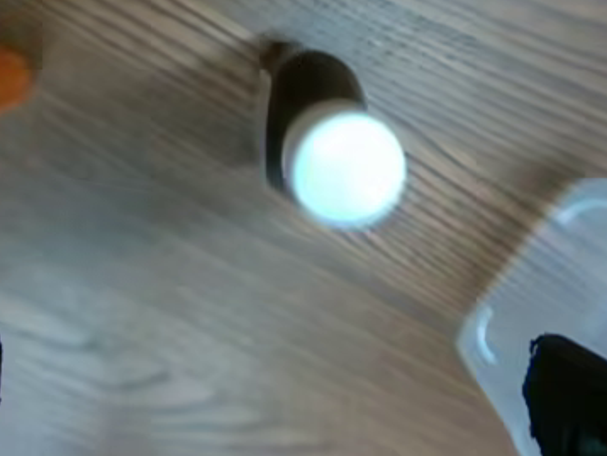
the white cap near 345,158 left/right from fingers: 0.021 m right
Up/down (gripper camera) from the gripper's centerline to the white cap near 345,158: Up
estimated depth of the white cap near 345,158: 0.133 m
